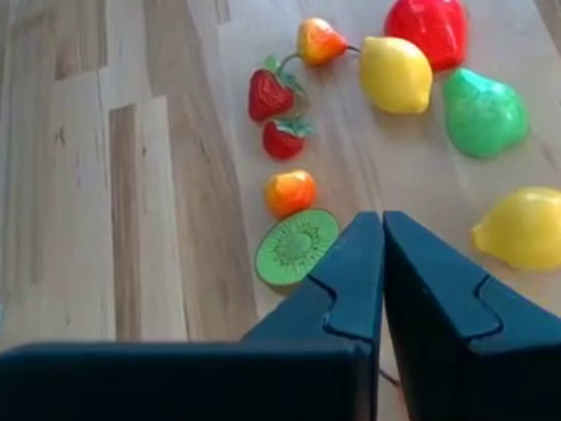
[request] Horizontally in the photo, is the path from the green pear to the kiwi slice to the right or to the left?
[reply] left
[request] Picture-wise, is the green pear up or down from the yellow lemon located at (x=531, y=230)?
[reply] up
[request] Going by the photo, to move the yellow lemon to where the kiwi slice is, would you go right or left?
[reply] left
